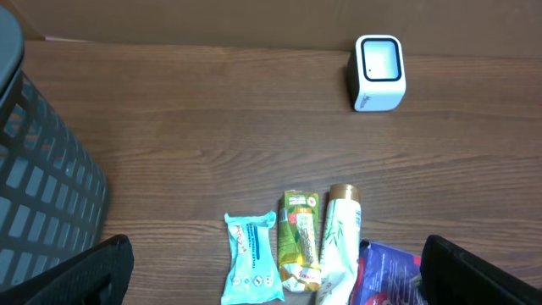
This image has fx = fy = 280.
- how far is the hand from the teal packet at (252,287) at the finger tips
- Around 30.9 centimetres
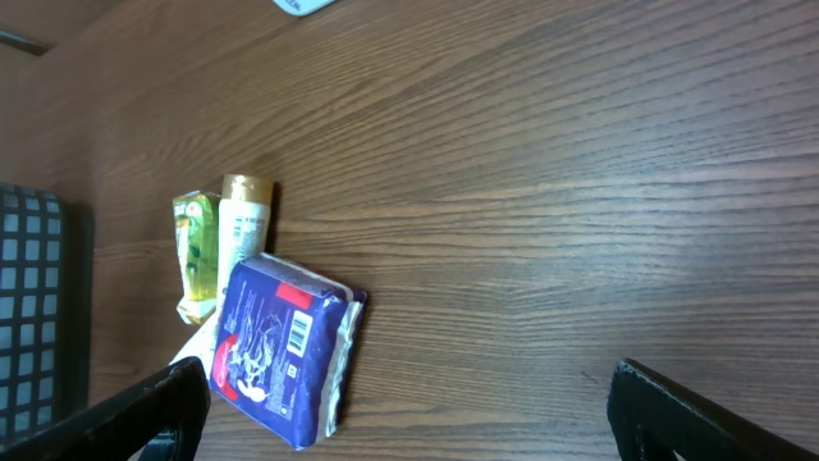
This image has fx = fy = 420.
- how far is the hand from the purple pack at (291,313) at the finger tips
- Around 25.5 centimetres
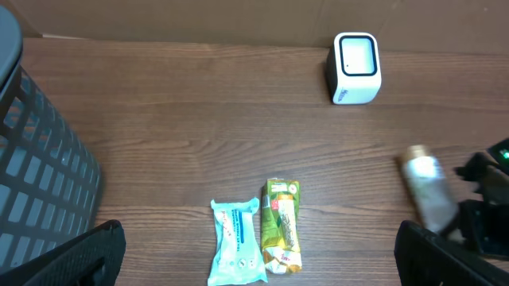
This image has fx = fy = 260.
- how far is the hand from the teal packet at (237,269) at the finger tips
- Around 30.8 centimetres
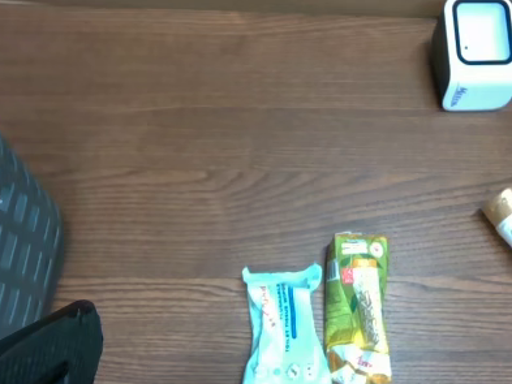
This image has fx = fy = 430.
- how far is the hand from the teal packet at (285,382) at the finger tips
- Around 30.8 centimetres
